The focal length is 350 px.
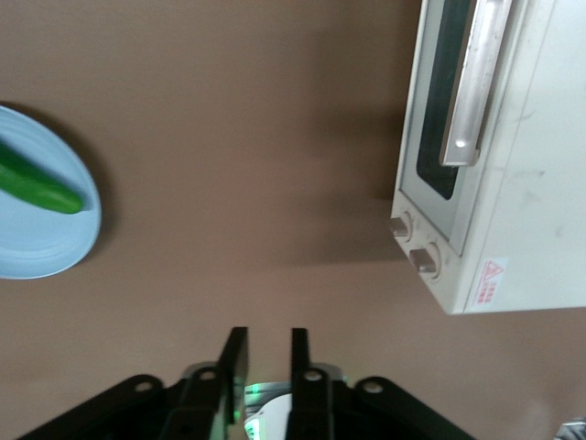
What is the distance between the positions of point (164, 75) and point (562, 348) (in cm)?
84.8

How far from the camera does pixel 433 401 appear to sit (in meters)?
0.720

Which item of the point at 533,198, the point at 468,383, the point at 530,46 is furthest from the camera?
the point at 468,383

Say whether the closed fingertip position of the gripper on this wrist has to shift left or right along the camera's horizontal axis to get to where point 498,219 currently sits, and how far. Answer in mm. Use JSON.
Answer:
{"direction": "right", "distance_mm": 172}

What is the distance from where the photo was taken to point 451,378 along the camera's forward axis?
0.693 meters

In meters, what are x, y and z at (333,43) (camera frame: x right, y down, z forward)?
(0.041, -0.199, 0.395)

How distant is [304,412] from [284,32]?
39.2cm

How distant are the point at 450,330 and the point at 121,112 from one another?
61.9 cm

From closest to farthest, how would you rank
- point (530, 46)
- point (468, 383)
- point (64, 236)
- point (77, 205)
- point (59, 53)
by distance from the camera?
point (530, 46), point (59, 53), point (77, 205), point (64, 236), point (468, 383)

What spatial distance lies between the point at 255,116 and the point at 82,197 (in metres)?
0.231

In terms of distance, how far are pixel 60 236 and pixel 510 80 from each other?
0.509 metres

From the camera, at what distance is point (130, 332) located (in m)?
0.546

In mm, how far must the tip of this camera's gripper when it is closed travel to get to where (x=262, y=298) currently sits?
399

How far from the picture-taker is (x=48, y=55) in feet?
1.201

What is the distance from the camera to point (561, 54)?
23.0 cm

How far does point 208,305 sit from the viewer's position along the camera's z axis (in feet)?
1.771

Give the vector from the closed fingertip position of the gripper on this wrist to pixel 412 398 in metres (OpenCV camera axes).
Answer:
(0.042, -0.004, -0.057)

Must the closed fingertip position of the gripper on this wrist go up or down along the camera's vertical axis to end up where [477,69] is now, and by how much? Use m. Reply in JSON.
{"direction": "up", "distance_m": 0.159}

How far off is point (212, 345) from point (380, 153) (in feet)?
1.314

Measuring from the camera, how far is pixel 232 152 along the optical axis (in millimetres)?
437

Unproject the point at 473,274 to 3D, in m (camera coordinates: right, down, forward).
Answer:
(0.154, 0.047, 0.306)

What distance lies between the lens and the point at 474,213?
0.283 meters

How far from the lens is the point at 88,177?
0.412 m

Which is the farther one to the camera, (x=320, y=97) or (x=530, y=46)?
(x=320, y=97)

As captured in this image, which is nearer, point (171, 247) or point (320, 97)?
point (320, 97)

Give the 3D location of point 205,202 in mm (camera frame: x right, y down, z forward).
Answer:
(-120, -24, 462)

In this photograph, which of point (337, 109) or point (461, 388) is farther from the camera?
point (461, 388)
